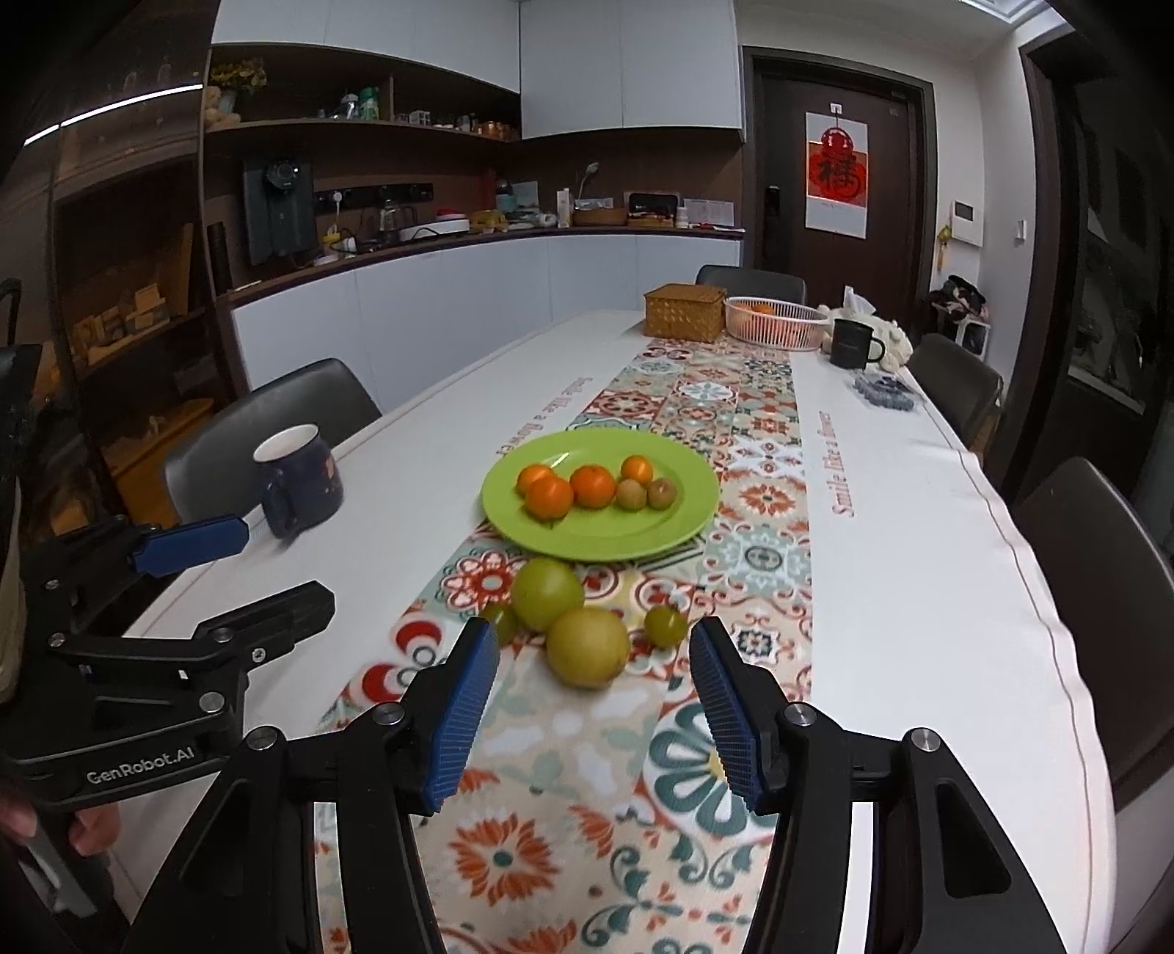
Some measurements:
Looking at this photo, what's the depth of the large yellow-green fruit @ (588,647)? (Unit: centimeters) Answer: roughly 24.5 centimeters
For a two-finger grasp, how wide is the large yellow-green fruit @ (588,647)? (Unit: centimeters) Answer: roughly 4.8 centimeters
Please compare the round brown fruit @ (629,494) and the patterned runner @ (593,826) and say which is nearer to the camera. Answer: the patterned runner
depth from camera for the plate @ (605,534)
(Unit: centimeters) Answer: roughly 37.9 centimeters
